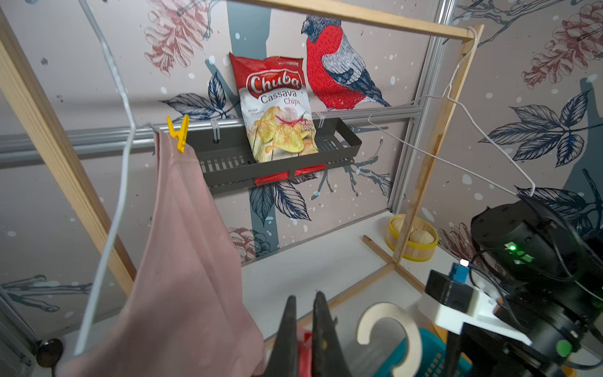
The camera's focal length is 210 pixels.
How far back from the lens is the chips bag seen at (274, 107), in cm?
Looks like 46.2cm.
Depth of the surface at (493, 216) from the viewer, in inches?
Its depth is about 10.1in.
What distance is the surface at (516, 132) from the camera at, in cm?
59.1cm, roughly.
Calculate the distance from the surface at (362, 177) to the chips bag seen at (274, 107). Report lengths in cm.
Estimated: 53.5cm.
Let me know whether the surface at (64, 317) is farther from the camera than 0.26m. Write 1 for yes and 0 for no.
1
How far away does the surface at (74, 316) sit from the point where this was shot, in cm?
Roughly 52.2cm.
